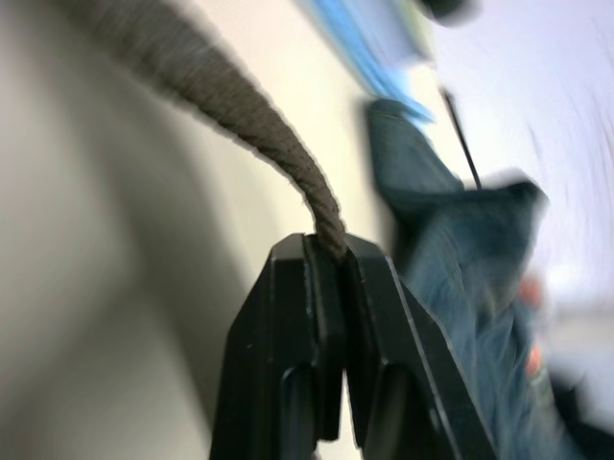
How far away from the viewer does point [263, 134] sit?
0.071 meters

Estimate the true distance between point [384, 288] and the brown strap at pixel [211, 87].
0.047 meters

Could you estimate how far the brown strap at pixel [211, 87] is from the camera?
0.066 meters

Estimate how far from the lens point [384, 288] is.
0.066 meters

Tell me the distance from the camera to point [373, 113].
0.251 meters

